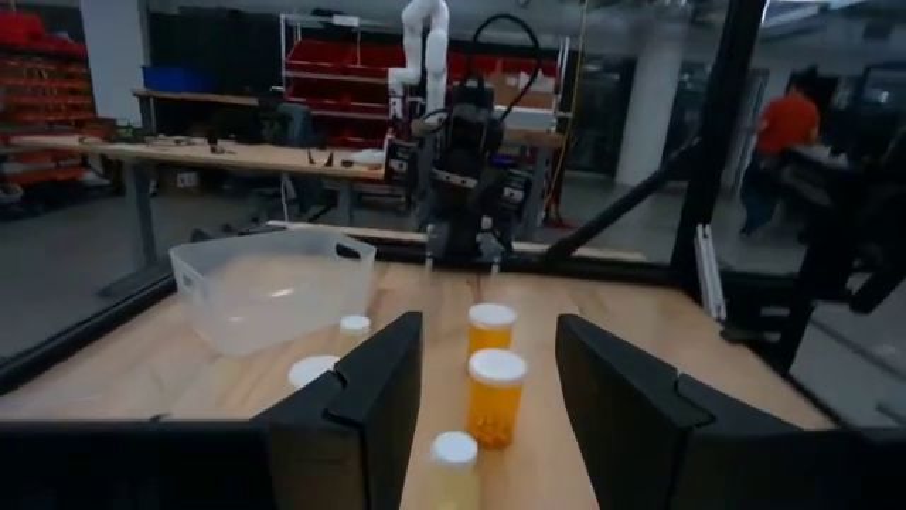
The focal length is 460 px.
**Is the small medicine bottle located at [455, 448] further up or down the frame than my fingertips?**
down

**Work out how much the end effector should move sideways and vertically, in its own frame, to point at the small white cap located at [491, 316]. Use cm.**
right 2.2 centimeters, down 14.2 centimeters

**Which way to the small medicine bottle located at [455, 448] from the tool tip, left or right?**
left

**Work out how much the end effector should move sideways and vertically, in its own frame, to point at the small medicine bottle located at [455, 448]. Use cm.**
left 1.1 centimeters, down 14.0 centimeters

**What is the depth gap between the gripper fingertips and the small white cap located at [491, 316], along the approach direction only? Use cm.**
29.1 centimeters

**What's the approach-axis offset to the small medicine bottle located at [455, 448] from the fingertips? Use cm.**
11.8 centimeters

